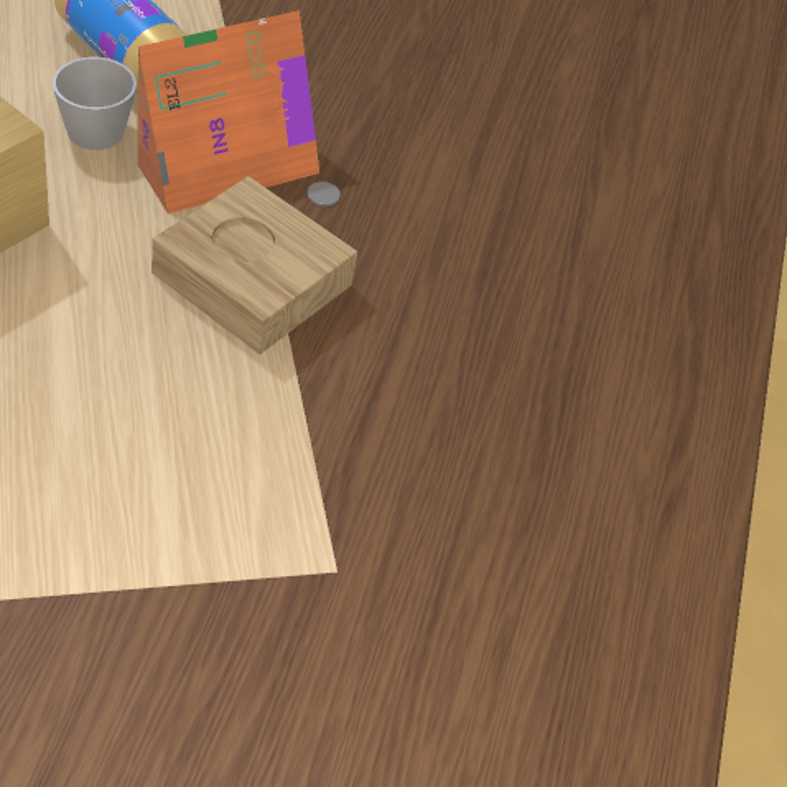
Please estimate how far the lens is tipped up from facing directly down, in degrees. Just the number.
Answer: 41
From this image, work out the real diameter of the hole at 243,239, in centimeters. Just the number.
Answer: 4
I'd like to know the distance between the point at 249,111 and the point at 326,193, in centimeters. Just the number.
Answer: 7
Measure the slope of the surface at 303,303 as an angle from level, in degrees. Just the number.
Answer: 89
